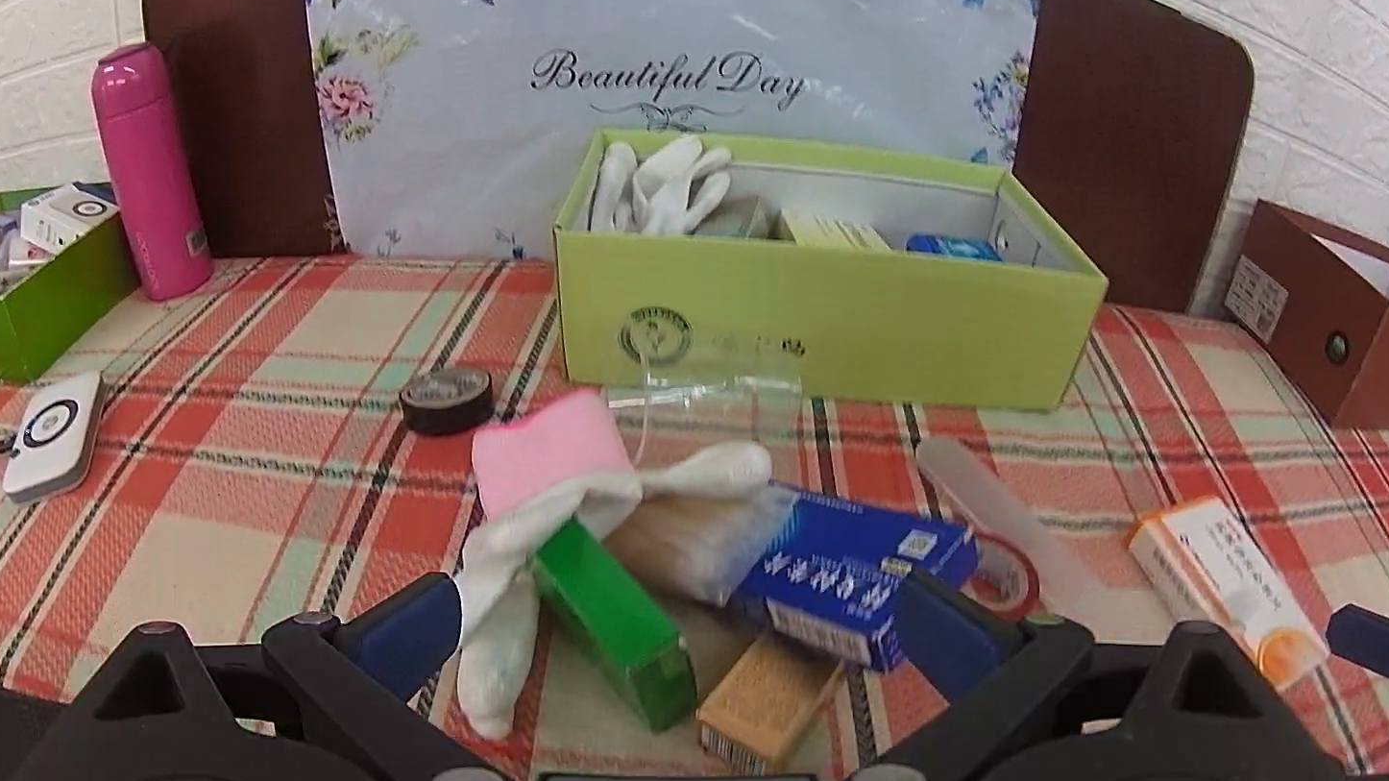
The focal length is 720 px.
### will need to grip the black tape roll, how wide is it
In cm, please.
4.6 cm

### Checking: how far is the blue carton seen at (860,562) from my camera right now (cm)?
22.1 cm

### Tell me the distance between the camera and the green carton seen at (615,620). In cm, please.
19.6 cm

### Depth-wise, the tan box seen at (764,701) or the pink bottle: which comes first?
the tan box

